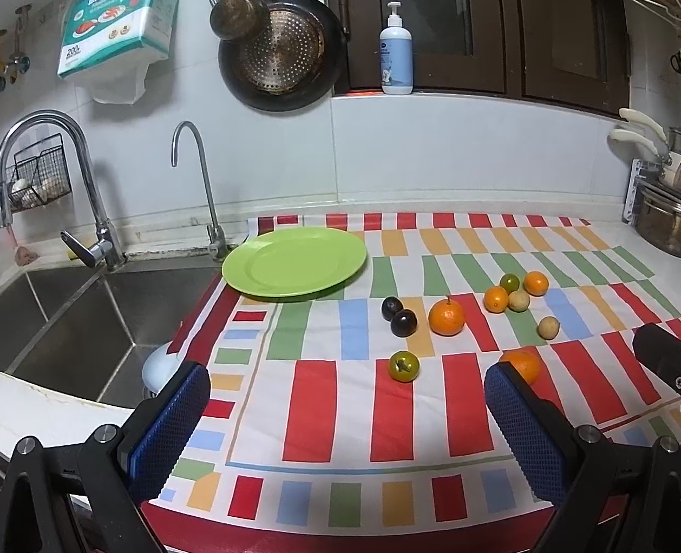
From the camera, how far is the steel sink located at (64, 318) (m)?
0.47 meters
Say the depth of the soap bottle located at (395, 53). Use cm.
50 centimeters
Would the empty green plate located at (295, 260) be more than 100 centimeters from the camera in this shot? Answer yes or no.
no
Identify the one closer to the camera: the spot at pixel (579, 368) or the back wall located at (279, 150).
the spot at pixel (579, 368)
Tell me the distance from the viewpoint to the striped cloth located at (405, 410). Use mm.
270 millimeters
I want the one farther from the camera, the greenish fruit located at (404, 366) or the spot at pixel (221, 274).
the spot at pixel (221, 274)
